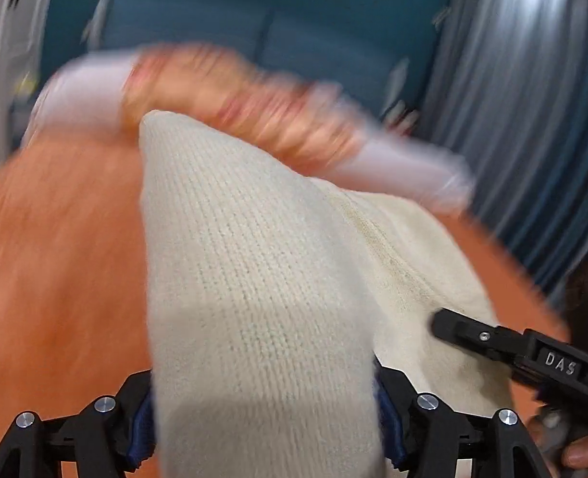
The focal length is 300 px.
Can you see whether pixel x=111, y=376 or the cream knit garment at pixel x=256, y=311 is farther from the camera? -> Farther: pixel x=111, y=376
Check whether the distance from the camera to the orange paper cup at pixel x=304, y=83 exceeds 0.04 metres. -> I don't see an orange paper cup.
